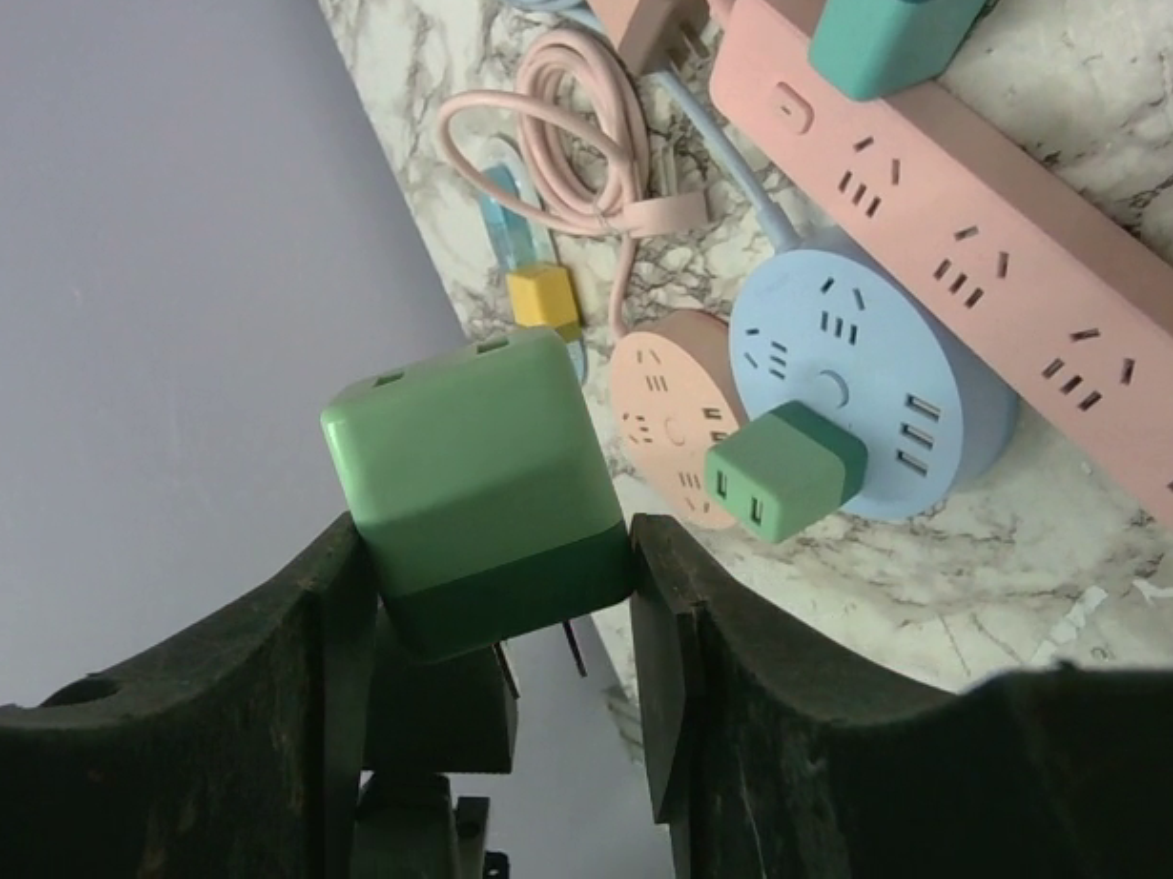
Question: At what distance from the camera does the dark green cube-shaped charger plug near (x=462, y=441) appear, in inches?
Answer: ~4.9 in

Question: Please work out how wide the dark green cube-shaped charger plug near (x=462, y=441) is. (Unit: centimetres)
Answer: ~3.8 cm

